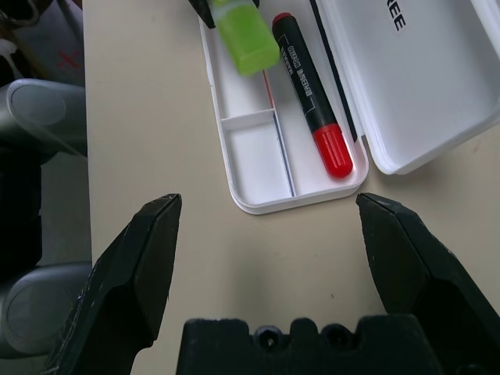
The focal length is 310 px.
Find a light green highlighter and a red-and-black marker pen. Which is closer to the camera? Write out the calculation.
Light green highlighter: at (252, 47), depth ≈ 17.3 cm
Red-and-black marker pen: at (318, 112), depth ≈ 19.6 cm
Comparison: 17.3 < 19.6
Closer: light green highlighter
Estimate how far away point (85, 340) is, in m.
0.063
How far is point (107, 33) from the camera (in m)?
0.246
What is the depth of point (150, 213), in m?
0.098
